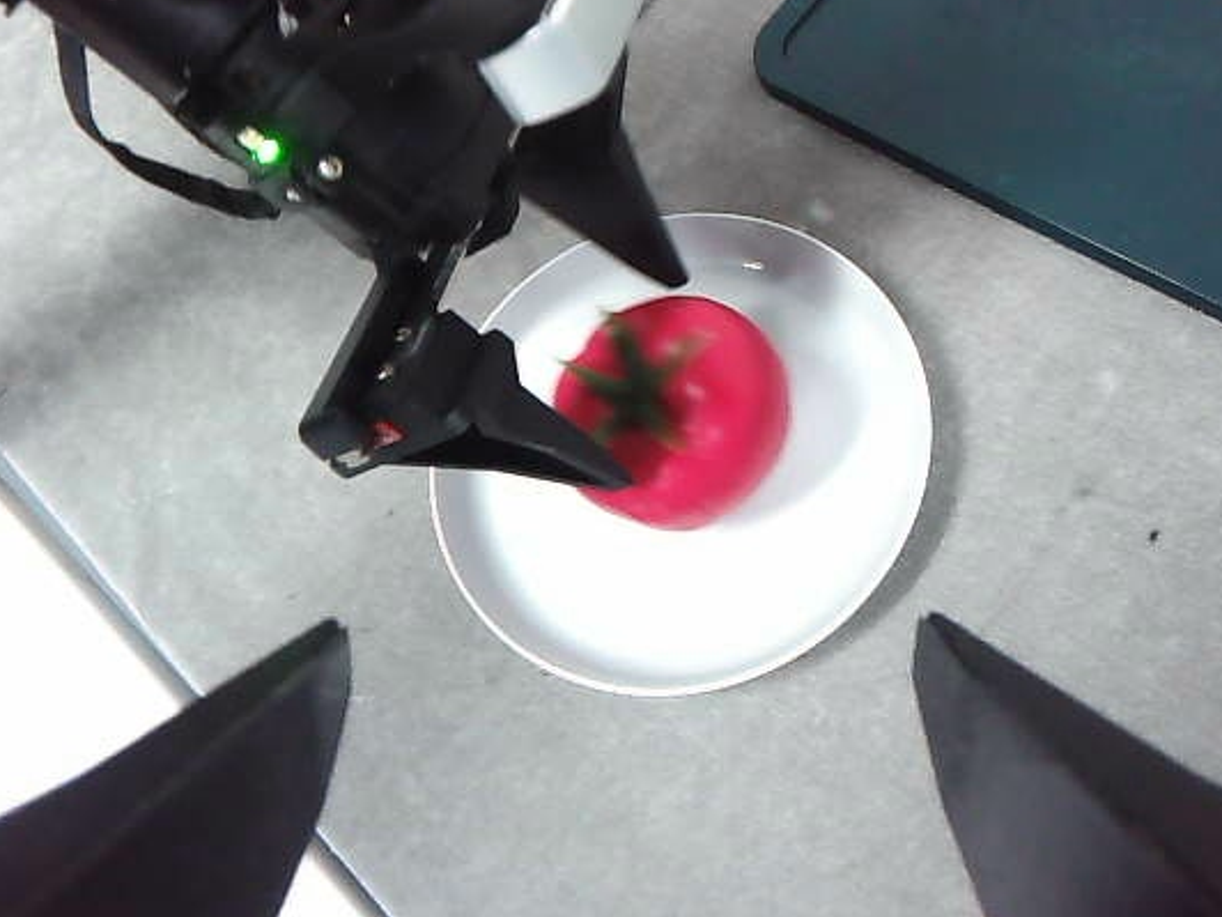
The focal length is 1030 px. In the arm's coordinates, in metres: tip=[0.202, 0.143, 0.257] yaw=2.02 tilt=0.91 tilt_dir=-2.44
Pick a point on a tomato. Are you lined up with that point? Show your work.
Tomato: pixel (674, 412)
Where the gripper would land if lowered vertically: (864, 846)
Gap right in the image: about -0.039 m
Gap up in the image: about 0.122 m
Image right, in the arm's axes = (cos(yaw), sin(yaw)) = (cos(2.02), sin(2.02)) = (-0.434, 0.901)
Image up, in the arm's axes = (-sin(yaw), cos(yaw)) = (-0.901, -0.434)
Move = gap right * image right + gap up * image up = -0.039 * (-0.434, 0.901) + 0.122 * (-0.901, -0.434) = (-0.093, -0.088) m
Target = tip + move = (0.202, 0.143) + (-0.093, -0.088) = (0.109, 0.055) m
Length of the move = sqrt((-0.093)^2 + (-0.088)^2) = 0.128 m
Lined up (within 0.02 m)? 0.128 >= 0.02, so no
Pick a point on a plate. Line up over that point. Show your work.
Plate: pixel (798, 568)
Where the gripper would land if lowered vertically: (864, 846)
Gap right in the image: about -0.012 m
Gap up in the image: about 0.087 m
Image right, in the arm's axes = (cos(yaw), sin(yaw)) = (cos(2.02), sin(2.02)) = (-0.434, 0.901)
Image up, in the arm's axes = (-sin(yaw), cos(yaw)) = (-0.901, -0.434)
Move = gap right * image right + gap up * image up = -0.012 * (-0.434, 0.901) + 0.087 * (-0.901, -0.434) = (-0.073, -0.049) m
Target = tip + move = (0.202, 0.143) + (-0.073, -0.049) = (0.129, 0.094) m
Length of the move = sqrt((-0.073)^2 + (-0.049)^2) = 0.088 m
Lined up already (within 0.02 m)? 0.088 >= 0.02, so no
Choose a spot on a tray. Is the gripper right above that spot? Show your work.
Tray: pixel (1073, 60)
Where the gripper would land if lowered vertically: (864, 846)
Gap right in the image: about 0.111 m
Gap up in the image: about 0.276 m
Image right, in the arm's axes = (cos(yaw), sin(yaw)) = (cos(2.02), sin(2.02)) = (-0.434, 0.901)
Image up, in the arm's axes = (-sin(yaw), cos(yaw)) = (-0.901, -0.434)
Move = gap right * image right + gap up * image up = 0.111 * (-0.434, 0.901) + 0.276 * (-0.901, -0.434) = (-0.297, -0.020) m
Target = tip + move = (0.202, 0.143) + (-0.297, -0.020) = (-0.095, 0.123) m
Length of the move = sqrt((-0.297)^2 + (-0.020)^2) = 0.298 m
Lined up (within 0.02 m)? 0.298 >= 0.02, so no
